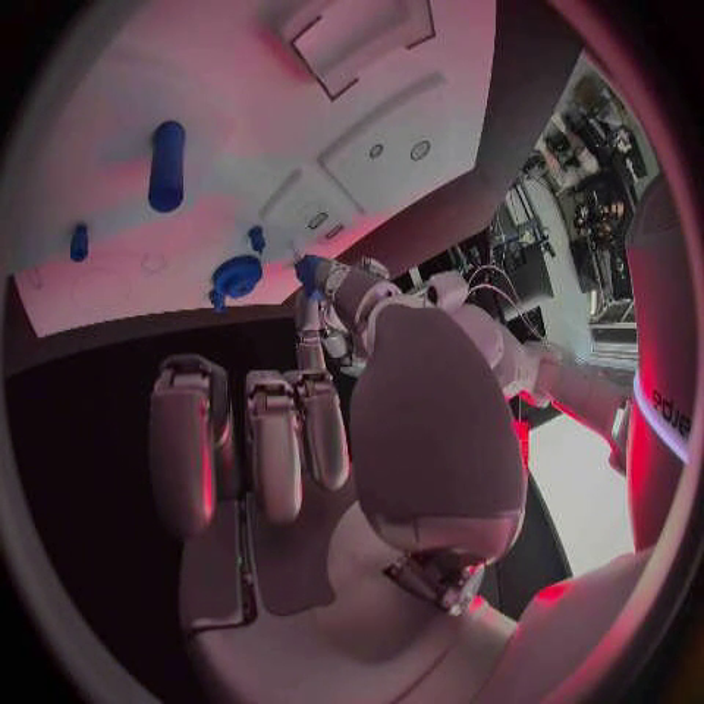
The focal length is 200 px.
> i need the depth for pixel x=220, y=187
10.7 centimeters, roughly.
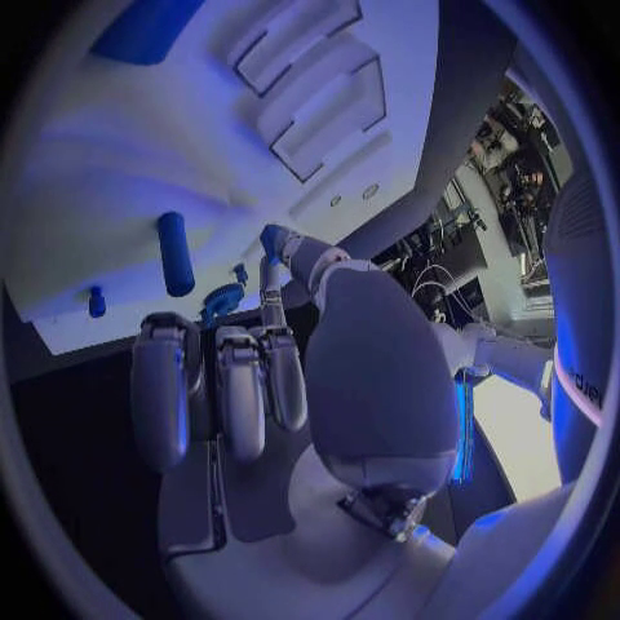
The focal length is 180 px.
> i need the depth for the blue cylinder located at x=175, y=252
7.4 centimeters, roughly.
